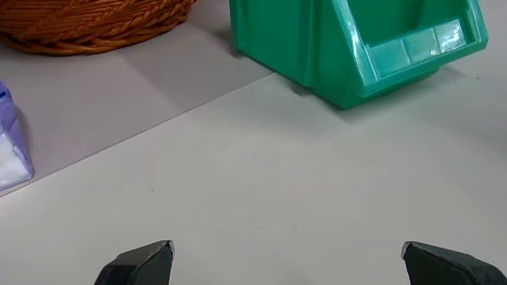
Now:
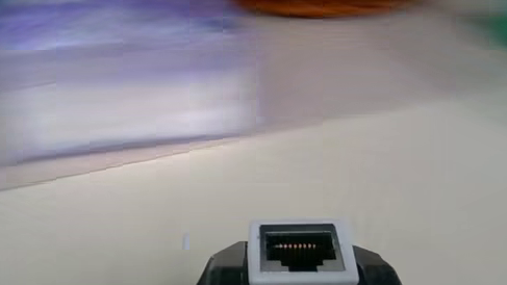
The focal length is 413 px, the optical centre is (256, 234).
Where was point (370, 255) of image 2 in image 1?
on the gripper
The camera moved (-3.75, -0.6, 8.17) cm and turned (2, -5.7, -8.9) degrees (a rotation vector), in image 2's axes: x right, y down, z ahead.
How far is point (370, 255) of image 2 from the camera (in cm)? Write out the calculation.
Match in image 1: it moves with the camera, so can't triangulate
Estimated depth ≈ 8.0 cm
